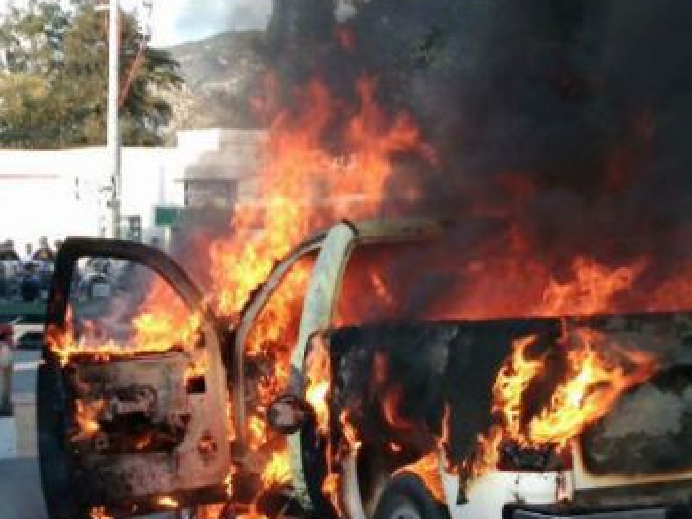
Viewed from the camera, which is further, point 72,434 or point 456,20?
point 456,20

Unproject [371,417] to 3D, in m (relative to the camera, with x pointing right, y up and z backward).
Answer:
(0.11, -0.67, -5.78)

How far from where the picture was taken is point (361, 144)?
969cm

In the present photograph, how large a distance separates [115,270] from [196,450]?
1916 centimetres

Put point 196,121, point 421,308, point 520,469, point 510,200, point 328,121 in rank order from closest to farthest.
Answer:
point 520,469
point 421,308
point 510,200
point 328,121
point 196,121

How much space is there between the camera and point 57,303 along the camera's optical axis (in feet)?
22.6

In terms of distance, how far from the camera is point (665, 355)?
16.5ft

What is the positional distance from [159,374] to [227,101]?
16.5ft

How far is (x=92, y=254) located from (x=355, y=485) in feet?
5.96

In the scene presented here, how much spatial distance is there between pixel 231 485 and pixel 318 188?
2.72m

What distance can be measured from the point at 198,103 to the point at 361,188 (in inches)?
153

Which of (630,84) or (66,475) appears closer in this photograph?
(66,475)

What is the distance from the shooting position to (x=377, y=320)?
640cm

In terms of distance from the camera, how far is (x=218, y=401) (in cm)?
667

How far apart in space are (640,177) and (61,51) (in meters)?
56.0

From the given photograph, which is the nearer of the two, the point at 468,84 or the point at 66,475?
the point at 66,475

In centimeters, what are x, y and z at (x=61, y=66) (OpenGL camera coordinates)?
(-1290, 874, -6168)

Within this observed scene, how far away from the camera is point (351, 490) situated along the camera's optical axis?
603cm

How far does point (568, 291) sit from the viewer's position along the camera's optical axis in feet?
21.4

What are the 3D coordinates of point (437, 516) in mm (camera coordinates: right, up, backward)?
(361, -1018, -5380)

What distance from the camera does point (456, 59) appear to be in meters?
9.83

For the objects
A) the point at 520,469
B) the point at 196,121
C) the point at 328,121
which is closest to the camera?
the point at 520,469

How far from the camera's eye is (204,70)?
12.0 m
